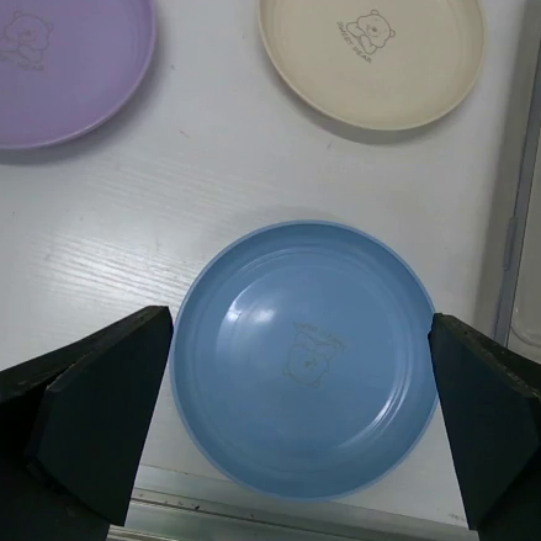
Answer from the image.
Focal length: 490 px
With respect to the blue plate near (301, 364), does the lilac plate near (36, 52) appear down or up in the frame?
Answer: up
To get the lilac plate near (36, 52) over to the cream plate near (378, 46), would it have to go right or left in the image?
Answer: right
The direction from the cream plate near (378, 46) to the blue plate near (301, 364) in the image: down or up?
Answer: down
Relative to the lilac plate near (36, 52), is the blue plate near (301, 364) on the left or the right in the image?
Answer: right
